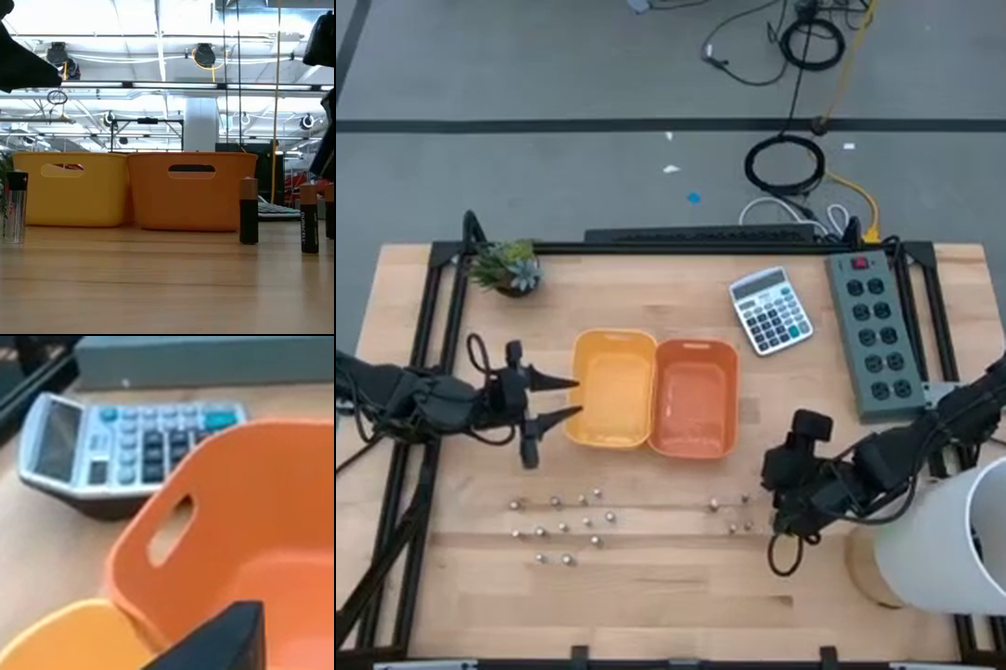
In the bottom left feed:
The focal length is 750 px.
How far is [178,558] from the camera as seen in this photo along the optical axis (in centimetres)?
36.5

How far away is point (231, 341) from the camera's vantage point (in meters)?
0.614

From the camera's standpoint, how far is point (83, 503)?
48.3cm

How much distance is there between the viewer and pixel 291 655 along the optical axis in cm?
35.4

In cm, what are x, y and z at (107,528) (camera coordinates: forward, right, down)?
(49.0, -3.5, 1.6)

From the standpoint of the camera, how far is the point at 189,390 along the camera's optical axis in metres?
0.644

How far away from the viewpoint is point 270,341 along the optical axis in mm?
602

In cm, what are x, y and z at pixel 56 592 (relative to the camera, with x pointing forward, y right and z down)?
(44.6, -6.0, 5.1)

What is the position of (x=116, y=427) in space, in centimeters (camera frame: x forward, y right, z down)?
(54.9, -3.3, -5.4)

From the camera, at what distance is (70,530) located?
19.65 inches

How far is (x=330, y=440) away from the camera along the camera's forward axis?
37.3 cm

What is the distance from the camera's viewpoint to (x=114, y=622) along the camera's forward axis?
0.971ft
